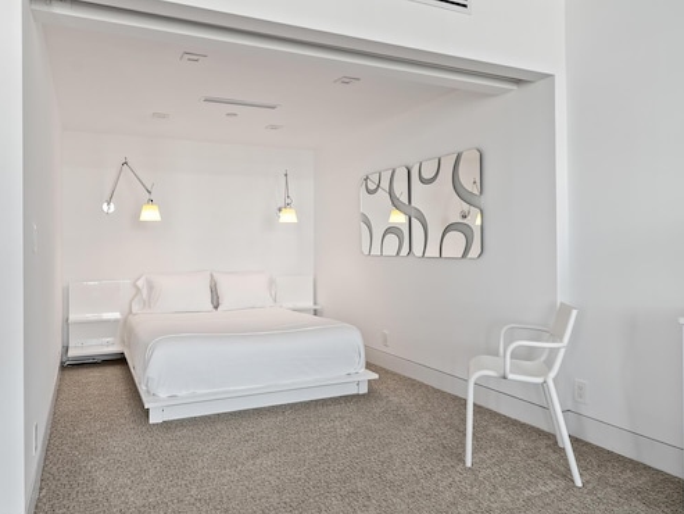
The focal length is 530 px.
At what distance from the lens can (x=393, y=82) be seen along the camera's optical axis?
3.93 meters

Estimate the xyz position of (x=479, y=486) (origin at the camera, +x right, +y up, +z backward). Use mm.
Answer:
(668, -1125, -2620)

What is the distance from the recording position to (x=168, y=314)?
5.11 m

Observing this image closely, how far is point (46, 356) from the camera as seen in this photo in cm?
316

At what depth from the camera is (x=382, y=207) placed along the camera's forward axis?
5089 mm

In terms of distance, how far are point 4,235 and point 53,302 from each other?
222cm

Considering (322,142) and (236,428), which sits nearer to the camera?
(236,428)

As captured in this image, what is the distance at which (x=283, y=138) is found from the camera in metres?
5.80

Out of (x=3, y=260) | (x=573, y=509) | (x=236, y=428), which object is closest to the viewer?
(x=3, y=260)

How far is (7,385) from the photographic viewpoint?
1951 mm

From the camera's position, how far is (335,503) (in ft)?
7.92

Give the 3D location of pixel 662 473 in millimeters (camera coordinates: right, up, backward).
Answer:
(1652, -1118, -2834)

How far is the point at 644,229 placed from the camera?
295 centimetres

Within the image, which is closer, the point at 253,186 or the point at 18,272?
the point at 18,272

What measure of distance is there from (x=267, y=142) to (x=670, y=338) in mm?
4401

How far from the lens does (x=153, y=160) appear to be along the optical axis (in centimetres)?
570

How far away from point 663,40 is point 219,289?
14.0 feet

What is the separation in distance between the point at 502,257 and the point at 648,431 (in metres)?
1.36

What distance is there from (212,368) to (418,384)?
1832mm

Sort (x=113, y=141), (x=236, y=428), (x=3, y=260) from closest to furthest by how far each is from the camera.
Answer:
(x=3, y=260), (x=236, y=428), (x=113, y=141)

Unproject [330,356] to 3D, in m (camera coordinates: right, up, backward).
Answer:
(-0.09, -0.76, -4.04)

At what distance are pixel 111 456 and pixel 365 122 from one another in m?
3.70
